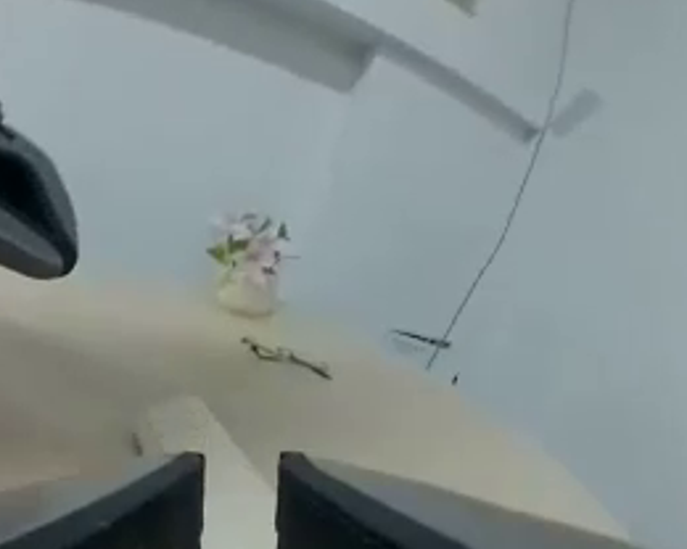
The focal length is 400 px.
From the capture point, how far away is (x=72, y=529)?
0.056 m

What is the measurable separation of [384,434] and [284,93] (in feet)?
3.106

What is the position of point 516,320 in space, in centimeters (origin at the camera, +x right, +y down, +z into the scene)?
(60.3, 15.9, 138.8)

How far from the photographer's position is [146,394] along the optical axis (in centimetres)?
30.9

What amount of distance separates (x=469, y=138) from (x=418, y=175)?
0.230 m

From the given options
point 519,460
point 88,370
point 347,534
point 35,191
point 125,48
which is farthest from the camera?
point 125,48

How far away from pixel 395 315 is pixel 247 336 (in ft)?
2.575

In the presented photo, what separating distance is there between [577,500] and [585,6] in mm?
1648

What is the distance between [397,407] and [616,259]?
1.006m

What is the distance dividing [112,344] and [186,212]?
717mm

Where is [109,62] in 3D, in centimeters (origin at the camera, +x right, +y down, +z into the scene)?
(-57.0, -54.9, 82.1)

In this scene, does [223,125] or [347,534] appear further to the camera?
[223,125]

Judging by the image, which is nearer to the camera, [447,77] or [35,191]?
[35,191]

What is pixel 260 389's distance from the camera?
418 millimetres

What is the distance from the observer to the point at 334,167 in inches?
43.28

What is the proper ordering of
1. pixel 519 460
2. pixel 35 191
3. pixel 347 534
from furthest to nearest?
pixel 519 460
pixel 35 191
pixel 347 534

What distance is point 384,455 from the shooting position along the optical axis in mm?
382

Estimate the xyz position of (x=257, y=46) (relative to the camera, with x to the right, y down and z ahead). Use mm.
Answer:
(-213, -629, 987)

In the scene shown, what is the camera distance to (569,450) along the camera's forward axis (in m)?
1.137

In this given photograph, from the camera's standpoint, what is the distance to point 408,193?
47.46 inches

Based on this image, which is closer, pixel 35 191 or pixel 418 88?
pixel 35 191

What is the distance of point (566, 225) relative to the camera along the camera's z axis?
130.6 cm

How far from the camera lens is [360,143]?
1107 mm
